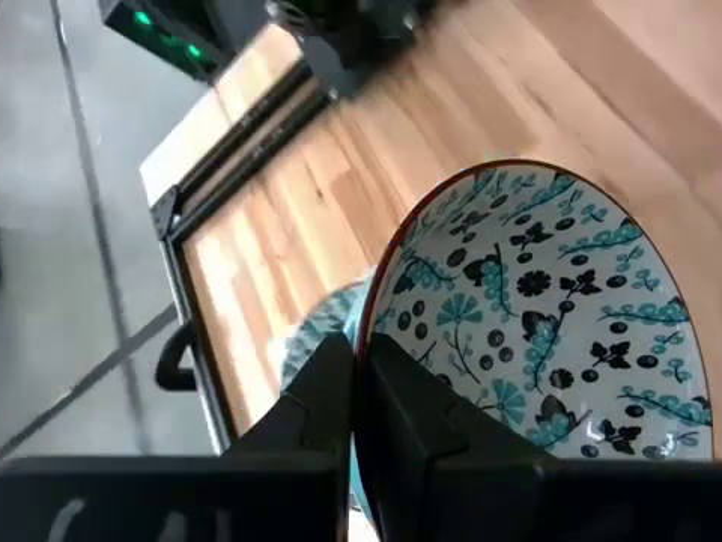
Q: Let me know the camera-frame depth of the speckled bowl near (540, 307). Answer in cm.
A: about 15 cm
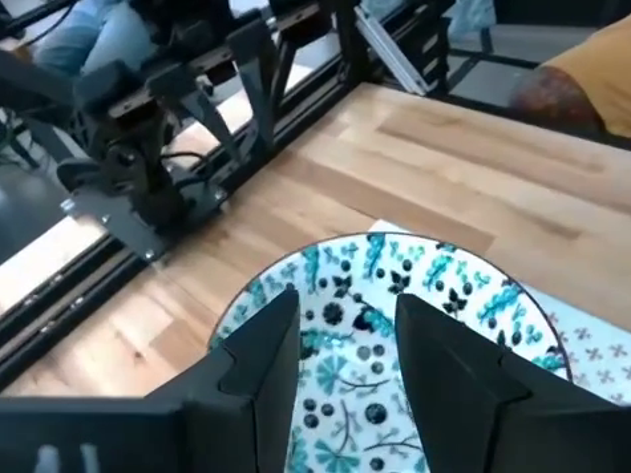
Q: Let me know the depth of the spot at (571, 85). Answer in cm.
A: about 77 cm
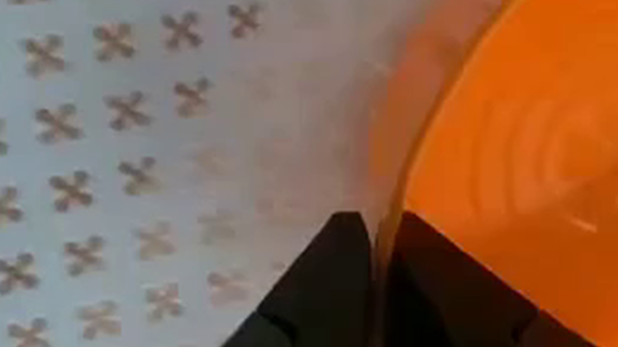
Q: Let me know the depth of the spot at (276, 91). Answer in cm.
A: about 14 cm
